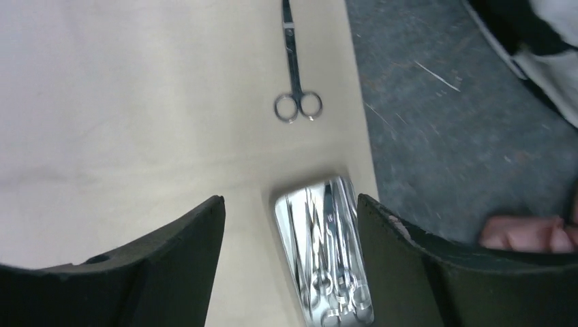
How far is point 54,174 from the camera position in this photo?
0.269 metres

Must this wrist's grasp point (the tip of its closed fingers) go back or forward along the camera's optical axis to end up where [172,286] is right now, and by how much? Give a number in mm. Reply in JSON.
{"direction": "back", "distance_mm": 65}

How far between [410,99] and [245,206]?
0.227 meters

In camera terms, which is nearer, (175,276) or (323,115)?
(175,276)

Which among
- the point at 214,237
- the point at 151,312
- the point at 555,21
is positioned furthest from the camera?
the point at 555,21

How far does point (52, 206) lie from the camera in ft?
0.892

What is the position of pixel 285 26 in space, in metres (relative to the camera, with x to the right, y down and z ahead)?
(-0.009, -0.141, 0.301)

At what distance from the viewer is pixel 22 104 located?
0.847 ft

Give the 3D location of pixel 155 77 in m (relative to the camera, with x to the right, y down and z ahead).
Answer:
(-0.132, -0.083, 0.280)

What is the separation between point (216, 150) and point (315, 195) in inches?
4.64

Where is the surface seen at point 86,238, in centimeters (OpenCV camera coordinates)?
(-20.0, 7.2, 28.2)

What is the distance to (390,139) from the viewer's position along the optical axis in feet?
1.135

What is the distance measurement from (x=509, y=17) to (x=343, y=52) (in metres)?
0.172

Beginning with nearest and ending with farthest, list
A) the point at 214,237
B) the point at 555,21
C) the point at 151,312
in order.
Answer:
the point at 151,312
the point at 214,237
the point at 555,21

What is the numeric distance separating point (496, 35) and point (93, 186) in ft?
1.527

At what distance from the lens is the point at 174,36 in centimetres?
27.9

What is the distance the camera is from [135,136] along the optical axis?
0.282 m

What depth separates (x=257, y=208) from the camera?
31.6cm

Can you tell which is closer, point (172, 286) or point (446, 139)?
point (172, 286)

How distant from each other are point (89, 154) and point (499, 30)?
45.1cm

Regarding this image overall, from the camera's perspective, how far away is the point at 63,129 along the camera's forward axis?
26.7 centimetres

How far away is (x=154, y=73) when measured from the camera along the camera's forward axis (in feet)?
0.916

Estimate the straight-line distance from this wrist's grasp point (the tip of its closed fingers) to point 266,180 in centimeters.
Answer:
16.8

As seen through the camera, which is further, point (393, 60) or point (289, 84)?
point (393, 60)

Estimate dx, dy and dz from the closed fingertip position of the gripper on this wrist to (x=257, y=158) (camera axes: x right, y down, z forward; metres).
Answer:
(-0.036, -0.025, 0.161)

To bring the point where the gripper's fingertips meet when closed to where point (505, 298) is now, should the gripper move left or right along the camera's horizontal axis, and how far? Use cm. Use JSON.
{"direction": "right", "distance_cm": 3.8}

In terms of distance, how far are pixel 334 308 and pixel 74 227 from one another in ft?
0.956
